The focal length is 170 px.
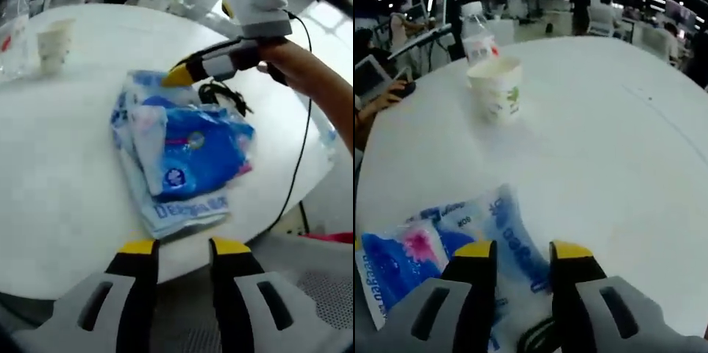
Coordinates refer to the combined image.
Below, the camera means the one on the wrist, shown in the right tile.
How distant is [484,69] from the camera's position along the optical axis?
0.189 meters

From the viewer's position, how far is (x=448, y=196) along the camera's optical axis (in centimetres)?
17.0

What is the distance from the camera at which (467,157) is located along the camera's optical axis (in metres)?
0.198

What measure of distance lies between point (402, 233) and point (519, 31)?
5370 mm

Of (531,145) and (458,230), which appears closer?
(458,230)

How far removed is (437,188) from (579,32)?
12.152 ft

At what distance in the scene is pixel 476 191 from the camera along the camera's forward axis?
17.3cm

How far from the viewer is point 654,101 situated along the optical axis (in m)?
0.258

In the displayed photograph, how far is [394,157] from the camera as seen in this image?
0.210m

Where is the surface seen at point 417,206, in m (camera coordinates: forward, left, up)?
(0.164, 0.135, -0.038)

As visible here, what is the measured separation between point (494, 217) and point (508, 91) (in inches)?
5.82

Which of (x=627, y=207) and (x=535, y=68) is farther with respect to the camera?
(x=535, y=68)

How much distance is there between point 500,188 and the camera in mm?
174

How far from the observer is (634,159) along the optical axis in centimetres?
18.3

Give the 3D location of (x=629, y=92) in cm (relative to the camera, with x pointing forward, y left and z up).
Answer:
(27.0, -20.6, 16.9)

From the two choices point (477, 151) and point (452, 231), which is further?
point (477, 151)

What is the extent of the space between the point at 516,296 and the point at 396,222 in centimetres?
16.5
